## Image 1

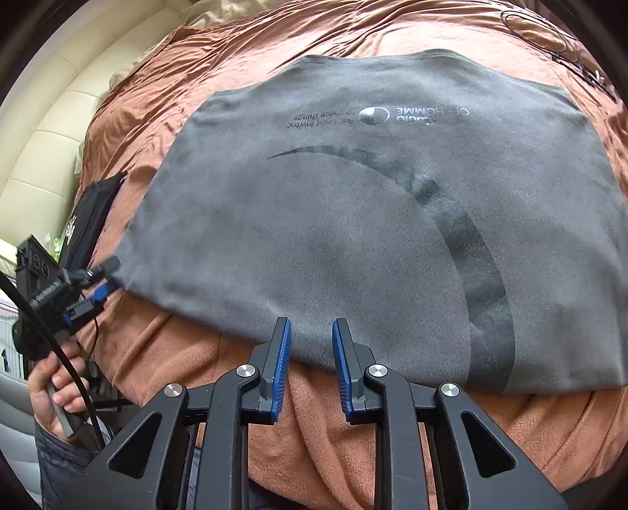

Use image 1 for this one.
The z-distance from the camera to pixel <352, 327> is 4.9 inches.
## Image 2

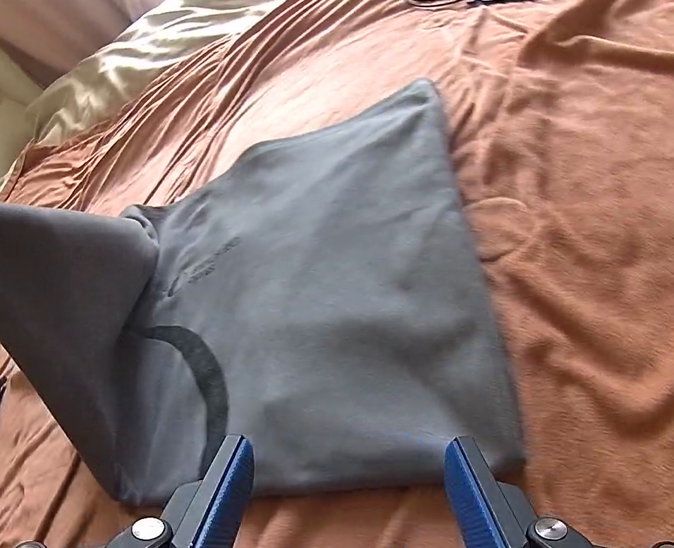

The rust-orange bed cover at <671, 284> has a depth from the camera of 7.3 inches.
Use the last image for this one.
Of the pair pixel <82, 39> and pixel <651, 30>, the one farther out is pixel <82, 39>.
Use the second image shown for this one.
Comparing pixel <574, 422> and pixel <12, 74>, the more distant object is pixel <12, 74>.
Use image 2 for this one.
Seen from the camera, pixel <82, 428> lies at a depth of 11.8 inches.
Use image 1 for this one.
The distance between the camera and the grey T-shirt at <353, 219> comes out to 5.4 inches.
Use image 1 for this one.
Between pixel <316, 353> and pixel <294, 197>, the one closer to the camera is pixel <316, 353>.
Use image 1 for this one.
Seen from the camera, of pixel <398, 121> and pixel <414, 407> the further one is pixel <398, 121>.
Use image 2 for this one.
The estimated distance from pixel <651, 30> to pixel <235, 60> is 24.7 inches.
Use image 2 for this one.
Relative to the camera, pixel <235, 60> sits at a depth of 27.5 inches.
